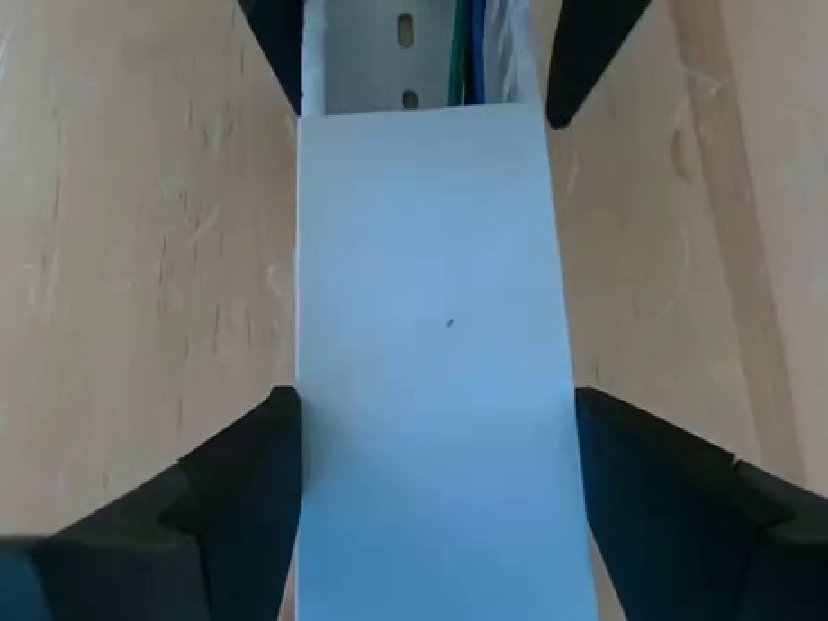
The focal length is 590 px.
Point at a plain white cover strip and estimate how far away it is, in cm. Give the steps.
Position in the image: (443, 551)
Edge pixels: (297, 375), (571, 375)
Apparent size = 571 − 297 = 274 px
Actual size ≈ 4.7 cm
Depth = focal length × actual size ÷ apparent size = 590 × 4.7 ÷ 274 = 10.1 cm
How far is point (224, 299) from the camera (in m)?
0.164
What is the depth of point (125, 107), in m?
0.182
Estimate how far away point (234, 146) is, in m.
0.177
